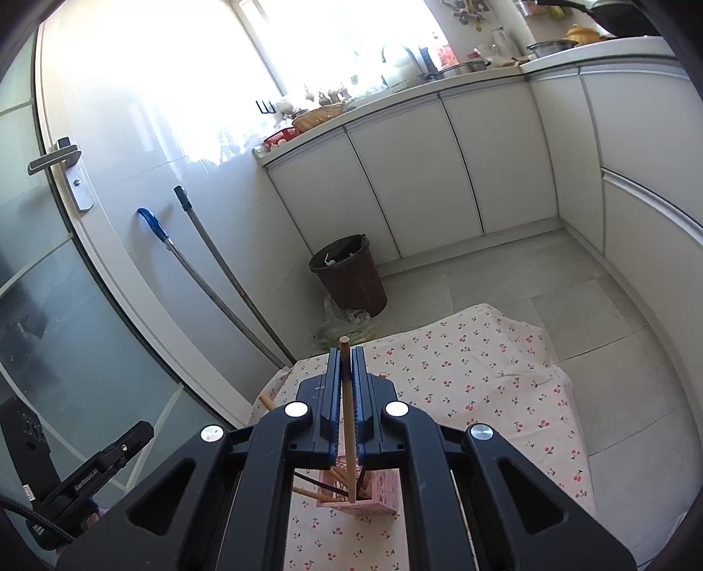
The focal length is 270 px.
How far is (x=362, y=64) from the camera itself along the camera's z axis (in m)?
1.20

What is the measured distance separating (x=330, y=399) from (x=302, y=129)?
125.4 cm

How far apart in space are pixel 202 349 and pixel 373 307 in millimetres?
682

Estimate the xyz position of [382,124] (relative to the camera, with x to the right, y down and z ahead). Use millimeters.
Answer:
(138, -641, 904)

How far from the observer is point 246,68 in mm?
1097

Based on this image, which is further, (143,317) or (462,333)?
(462,333)

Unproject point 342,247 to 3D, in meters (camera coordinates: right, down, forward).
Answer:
(-0.020, -0.186, 1.179)

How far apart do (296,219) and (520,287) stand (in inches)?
39.54

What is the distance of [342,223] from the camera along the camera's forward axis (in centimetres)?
118.7

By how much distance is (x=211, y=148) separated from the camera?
80.0 cm

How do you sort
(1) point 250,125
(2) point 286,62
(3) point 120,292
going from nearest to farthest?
(3) point 120,292 → (1) point 250,125 → (2) point 286,62

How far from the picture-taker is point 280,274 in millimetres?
1048

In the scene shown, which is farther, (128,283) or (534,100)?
(534,100)

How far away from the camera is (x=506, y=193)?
0.94 m

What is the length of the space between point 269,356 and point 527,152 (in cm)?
120.4

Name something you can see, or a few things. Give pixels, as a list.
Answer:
- single chopstick [346,421]

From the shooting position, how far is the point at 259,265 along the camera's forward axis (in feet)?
3.10

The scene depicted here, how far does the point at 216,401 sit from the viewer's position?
1.642 feet
